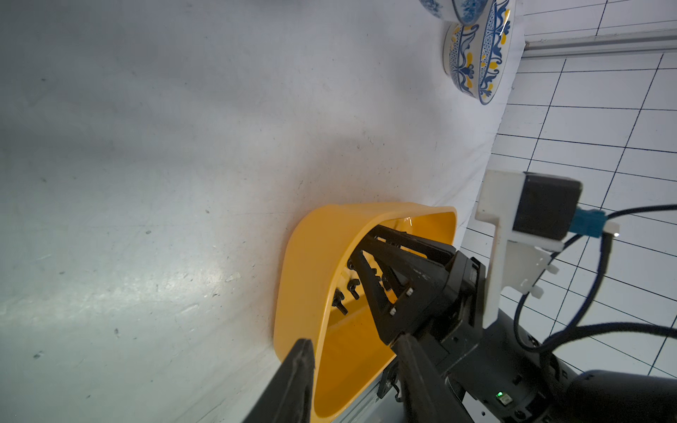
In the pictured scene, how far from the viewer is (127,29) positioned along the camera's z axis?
9.3 centimetres

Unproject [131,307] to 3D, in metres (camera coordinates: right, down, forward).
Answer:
(-0.111, 0.047, 0.122)

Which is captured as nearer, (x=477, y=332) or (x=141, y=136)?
(x=141, y=136)

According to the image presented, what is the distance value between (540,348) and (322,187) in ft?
0.60

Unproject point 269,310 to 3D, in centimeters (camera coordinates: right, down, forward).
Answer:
(-6.4, 7.8, 19.8)

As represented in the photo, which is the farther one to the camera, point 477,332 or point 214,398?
point 214,398

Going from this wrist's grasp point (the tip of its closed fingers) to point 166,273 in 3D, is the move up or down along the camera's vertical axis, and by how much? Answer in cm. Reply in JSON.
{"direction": "up", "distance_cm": 1.8}

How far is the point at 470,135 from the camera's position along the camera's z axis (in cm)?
48.4

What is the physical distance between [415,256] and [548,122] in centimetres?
65.8

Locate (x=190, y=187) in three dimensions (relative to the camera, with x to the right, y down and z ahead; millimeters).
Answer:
(-83, -12, 126)

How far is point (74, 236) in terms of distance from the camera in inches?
3.89

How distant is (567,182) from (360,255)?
141 mm

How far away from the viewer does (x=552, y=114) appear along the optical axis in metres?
0.59

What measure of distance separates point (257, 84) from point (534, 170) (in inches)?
28.42

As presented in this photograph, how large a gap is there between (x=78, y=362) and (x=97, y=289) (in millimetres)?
35

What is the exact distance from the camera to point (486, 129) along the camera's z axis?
0.55 m

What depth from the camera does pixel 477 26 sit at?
23.8 cm

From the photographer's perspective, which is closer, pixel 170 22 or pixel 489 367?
pixel 170 22

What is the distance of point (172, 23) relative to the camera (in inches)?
4.01

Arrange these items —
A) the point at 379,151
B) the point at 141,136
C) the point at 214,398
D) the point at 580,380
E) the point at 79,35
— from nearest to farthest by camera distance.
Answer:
the point at 79,35, the point at 141,136, the point at 580,380, the point at 214,398, the point at 379,151

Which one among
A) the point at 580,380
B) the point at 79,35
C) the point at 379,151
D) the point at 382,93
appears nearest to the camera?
the point at 79,35

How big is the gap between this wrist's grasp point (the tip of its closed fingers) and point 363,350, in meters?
0.19

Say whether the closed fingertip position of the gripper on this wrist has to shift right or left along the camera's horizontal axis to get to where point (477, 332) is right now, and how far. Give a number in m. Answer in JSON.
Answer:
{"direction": "right", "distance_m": 0.079}

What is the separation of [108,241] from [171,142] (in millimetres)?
50

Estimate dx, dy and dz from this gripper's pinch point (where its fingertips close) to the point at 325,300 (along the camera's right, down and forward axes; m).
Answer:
(-0.012, 0.000, 0.046)

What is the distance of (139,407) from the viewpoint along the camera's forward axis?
5.52 inches

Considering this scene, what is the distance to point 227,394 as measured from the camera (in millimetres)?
190
